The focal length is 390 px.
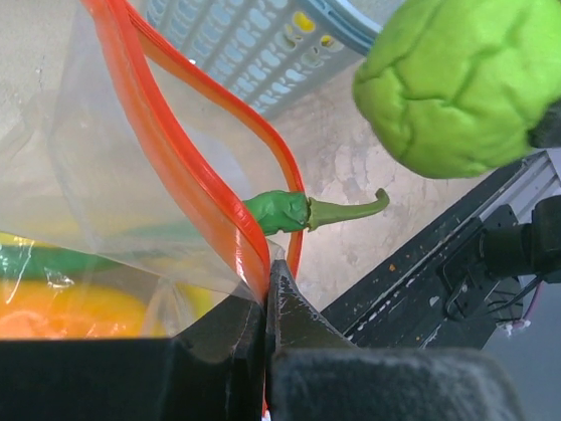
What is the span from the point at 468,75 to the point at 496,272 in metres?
0.450

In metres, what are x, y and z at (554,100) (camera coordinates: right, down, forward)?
(0.080, -0.032, 0.110)

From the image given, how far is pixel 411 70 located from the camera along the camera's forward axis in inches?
4.65

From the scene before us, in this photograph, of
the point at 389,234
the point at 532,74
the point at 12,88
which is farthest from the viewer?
the point at 389,234

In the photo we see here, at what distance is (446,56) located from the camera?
0.111 metres

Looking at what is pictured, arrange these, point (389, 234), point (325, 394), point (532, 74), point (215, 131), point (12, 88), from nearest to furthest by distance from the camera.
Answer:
1. point (325, 394)
2. point (532, 74)
3. point (12, 88)
4. point (215, 131)
5. point (389, 234)

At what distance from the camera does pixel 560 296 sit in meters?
0.584

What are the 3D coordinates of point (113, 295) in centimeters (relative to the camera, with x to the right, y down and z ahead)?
(-11.4, 5.8, 27.0)

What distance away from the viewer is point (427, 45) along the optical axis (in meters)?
0.114

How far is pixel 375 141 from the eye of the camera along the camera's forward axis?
462 millimetres

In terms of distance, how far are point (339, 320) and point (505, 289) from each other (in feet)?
0.901

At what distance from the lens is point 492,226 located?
53.0 centimetres

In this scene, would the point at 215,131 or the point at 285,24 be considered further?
the point at 215,131

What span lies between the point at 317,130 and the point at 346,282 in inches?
6.42

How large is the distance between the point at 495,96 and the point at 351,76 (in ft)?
1.250

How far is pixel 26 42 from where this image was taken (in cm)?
29.0

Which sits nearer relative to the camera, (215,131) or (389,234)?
(215,131)

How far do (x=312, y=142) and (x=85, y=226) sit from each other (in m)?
0.232

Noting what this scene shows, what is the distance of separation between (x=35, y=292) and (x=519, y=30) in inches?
11.44

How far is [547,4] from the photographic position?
0.102 m

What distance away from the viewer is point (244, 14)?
0.848 ft

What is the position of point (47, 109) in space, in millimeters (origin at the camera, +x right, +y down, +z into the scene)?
(-170, -74, 286)

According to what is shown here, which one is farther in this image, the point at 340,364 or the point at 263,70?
the point at 263,70
